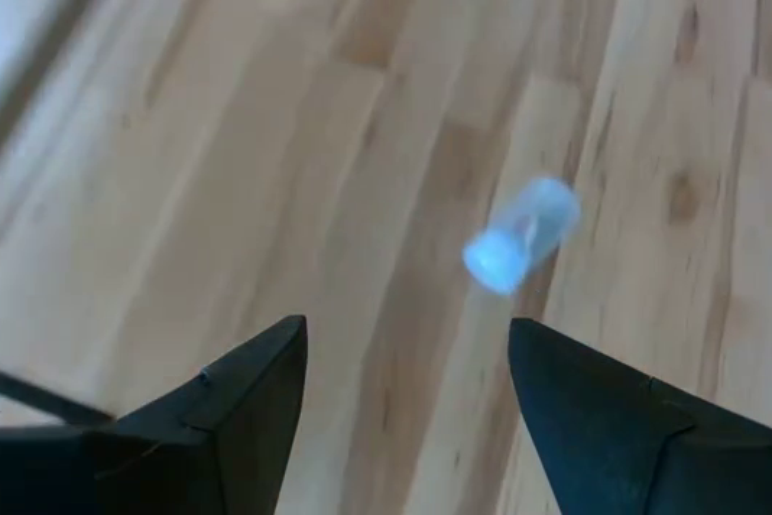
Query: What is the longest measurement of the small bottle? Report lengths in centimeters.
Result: 7.0
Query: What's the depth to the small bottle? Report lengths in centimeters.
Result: 24.6
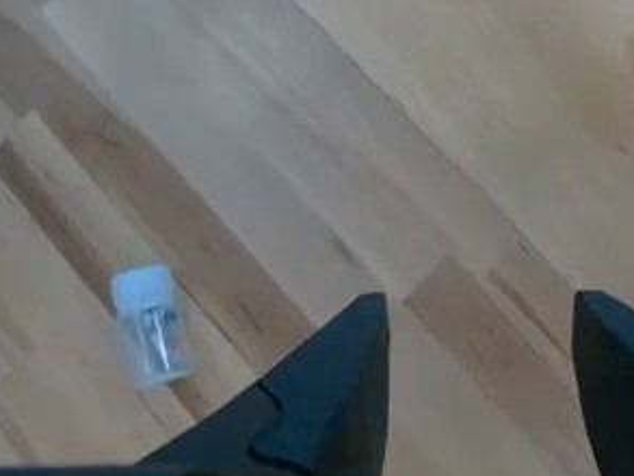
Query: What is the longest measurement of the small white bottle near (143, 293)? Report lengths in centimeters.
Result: 6.4
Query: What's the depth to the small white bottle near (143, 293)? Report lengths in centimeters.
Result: 38.4
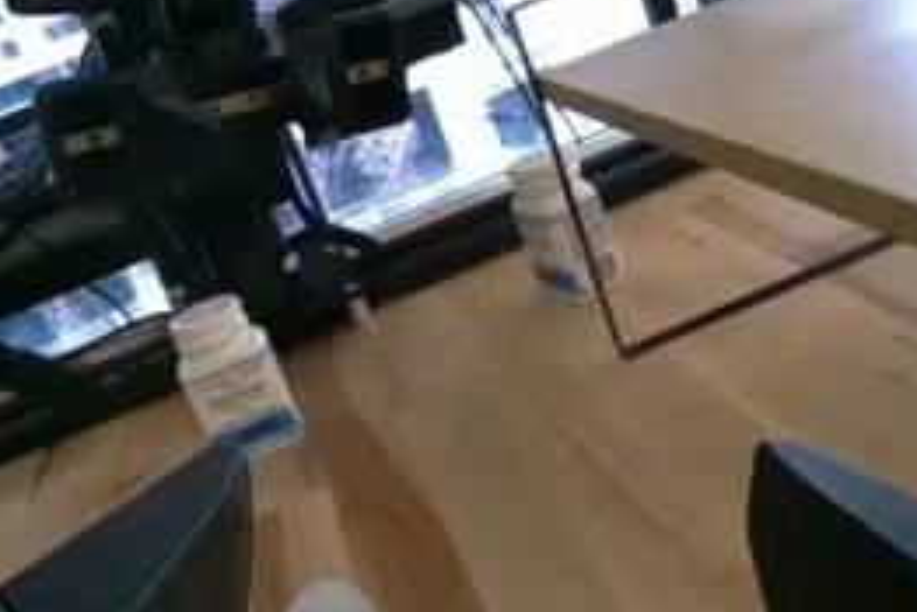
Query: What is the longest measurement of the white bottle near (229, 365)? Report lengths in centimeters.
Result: 8.9
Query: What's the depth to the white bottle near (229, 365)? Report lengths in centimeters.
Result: 59.9
